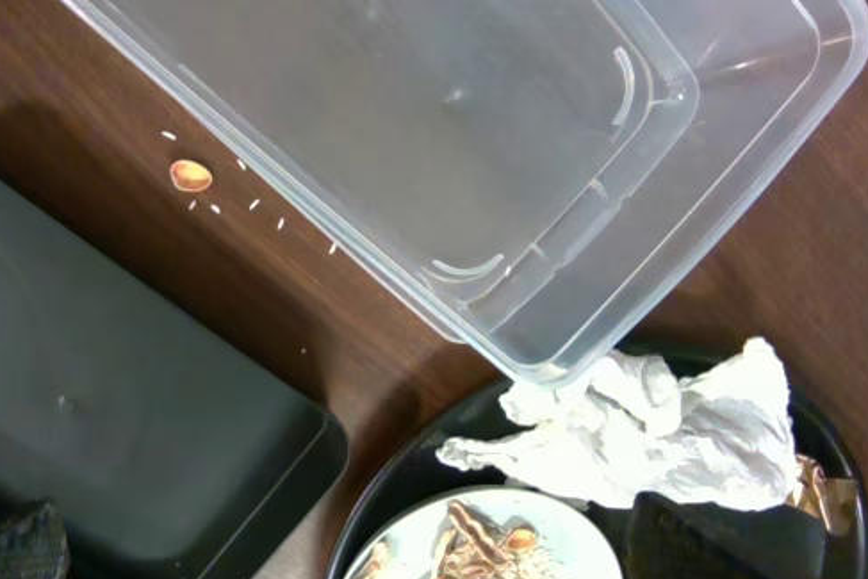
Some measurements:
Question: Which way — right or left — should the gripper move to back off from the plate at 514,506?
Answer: left

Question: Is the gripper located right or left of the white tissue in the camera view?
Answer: left

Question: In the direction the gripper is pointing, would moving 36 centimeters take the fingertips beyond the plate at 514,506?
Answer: yes

